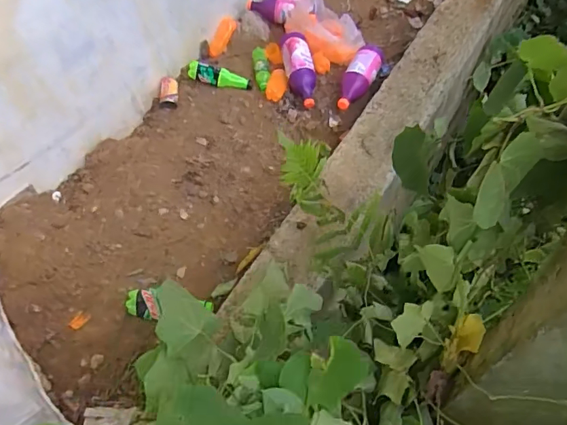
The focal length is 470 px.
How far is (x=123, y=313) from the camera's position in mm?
1117

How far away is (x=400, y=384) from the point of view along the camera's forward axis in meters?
0.717

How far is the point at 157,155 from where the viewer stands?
1.346 m

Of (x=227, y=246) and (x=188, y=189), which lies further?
(x=188, y=189)

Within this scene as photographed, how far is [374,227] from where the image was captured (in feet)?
3.123

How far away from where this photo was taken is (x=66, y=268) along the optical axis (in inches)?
46.53

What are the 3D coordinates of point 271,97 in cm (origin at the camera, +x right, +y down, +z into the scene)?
(-3.4, -35.2, 144.8)

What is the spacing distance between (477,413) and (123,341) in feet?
2.582

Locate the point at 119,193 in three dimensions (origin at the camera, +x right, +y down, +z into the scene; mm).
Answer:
(-438, -52, 1292)

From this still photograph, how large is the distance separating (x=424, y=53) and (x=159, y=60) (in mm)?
798

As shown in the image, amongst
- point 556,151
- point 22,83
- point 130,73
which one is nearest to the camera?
point 556,151

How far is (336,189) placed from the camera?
3.793 ft

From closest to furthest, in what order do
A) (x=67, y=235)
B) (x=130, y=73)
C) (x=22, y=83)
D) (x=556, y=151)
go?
(x=556, y=151) → (x=22, y=83) → (x=67, y=235) → (x=130, y=73)

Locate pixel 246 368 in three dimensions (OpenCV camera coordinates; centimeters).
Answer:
(-4.6, 19.5, 59.7)

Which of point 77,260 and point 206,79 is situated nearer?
point 77,260

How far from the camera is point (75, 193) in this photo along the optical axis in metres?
1.290

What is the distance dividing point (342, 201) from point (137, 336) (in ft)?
1.860

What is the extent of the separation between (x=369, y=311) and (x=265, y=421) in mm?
283

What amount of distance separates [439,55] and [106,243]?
41.02 inches

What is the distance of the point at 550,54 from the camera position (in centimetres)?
35.2

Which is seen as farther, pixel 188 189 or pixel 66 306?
pixel 188 189

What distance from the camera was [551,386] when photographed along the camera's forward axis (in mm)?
419

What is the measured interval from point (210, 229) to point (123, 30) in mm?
596
